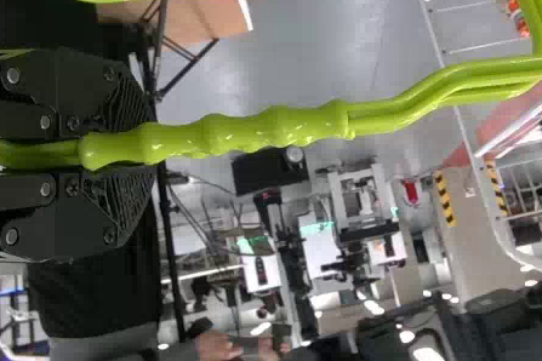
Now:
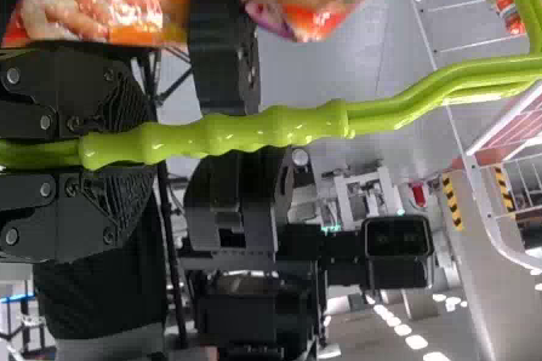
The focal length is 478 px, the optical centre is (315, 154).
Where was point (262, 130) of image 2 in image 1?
moved
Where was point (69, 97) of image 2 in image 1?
on the gripper
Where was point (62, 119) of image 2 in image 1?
on the gripper
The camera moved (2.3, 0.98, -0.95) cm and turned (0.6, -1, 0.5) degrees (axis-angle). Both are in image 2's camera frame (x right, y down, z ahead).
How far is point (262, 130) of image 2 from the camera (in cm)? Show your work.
Match in image 1: it moved, so can't triangulate
Estimated depth: about 14.6 cm
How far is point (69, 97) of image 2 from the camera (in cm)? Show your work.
Match in image 1: it moves with the camera, so can't triangulate
Estimated depth: about 15.3 cm
